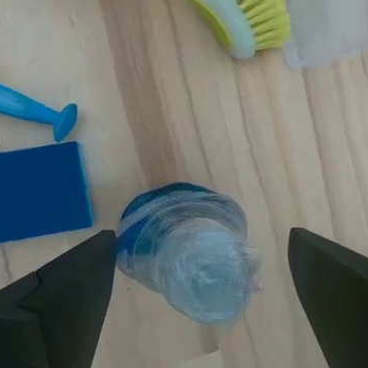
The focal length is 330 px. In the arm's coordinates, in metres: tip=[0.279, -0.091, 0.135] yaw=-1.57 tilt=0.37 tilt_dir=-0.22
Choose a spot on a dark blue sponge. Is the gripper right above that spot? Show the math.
Dark blue sponge: at (8, 194)
Spot straight below the gripper: (205, 242)
Error right in the picture ≈ -0.116 m
Error up in the picture ≈ 0.012 m
Picture right, in the arm's axes = (cos(yaw), sin(yaw)) = (cos(-1.57), sin(-1.57)) = (0.001, -1.000)
Picture up, in the arm's axes = (-sin(yaw), cos(yaw)) = (1.000, 0.001)
Move = error right × picture right + error up × picture up = -0.116 × (0.001, -1.000) + 0.012 × (1.000, 0.001) = (0.012, 0.116) m
New position = tip + move = (0.279, -0.091) + (0.012, 0.116) = (0.291, 0.025) m
Distance to move = √(0.012² + 0.116²) = 0.117 m
Lined up (within 0.02 m)? 0.117 ≥ 0.02, so no
